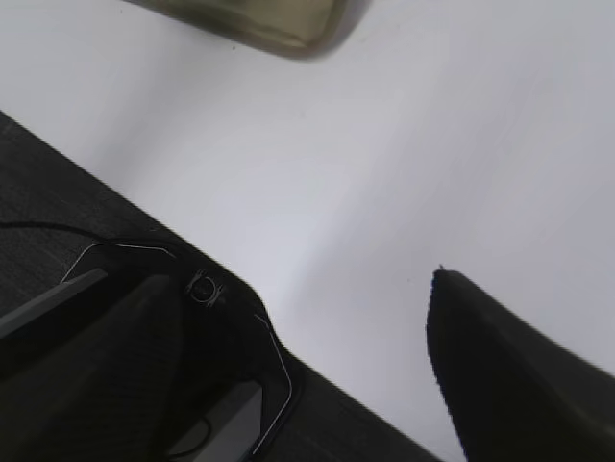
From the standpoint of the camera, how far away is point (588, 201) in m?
0.357

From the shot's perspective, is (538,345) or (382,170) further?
(382,170)

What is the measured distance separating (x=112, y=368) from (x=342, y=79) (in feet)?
1.113

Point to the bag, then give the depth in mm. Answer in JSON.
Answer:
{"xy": [260, 24], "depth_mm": 386}

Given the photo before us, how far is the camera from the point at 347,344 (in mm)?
368

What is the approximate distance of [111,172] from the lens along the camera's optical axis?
405mm

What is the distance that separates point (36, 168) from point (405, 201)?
104.4 cm

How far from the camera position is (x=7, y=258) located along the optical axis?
111.0cm

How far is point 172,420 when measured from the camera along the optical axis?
0.657 meters

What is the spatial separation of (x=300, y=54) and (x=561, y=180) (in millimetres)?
228

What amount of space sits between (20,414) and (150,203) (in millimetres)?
348

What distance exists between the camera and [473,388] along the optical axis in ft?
0.313

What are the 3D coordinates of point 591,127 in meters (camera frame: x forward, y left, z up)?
(0.362, -0.215, 0.065)

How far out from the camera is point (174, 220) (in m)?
0.394

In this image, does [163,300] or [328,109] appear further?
[328,109]

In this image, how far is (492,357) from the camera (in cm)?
8.6

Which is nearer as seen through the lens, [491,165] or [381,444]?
[491,165]

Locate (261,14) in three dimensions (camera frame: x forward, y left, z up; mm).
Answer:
(386, 39, 161)
